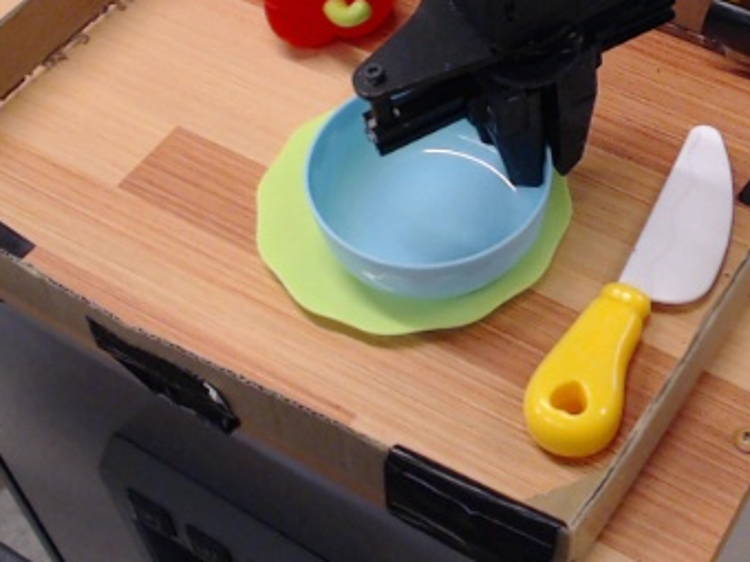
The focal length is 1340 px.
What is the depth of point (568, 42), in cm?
39.0
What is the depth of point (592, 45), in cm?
39.0
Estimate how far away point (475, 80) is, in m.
0.382
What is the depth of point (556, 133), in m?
0.419
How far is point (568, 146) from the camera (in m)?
0.417
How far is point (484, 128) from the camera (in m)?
0.392
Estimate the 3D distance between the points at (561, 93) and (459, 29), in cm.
4.1
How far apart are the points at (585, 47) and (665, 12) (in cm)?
3.5
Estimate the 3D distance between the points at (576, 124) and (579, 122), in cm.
0.1
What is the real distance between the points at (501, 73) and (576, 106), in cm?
3.1
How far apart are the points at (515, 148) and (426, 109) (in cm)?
3.3
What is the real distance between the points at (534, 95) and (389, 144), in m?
0.060
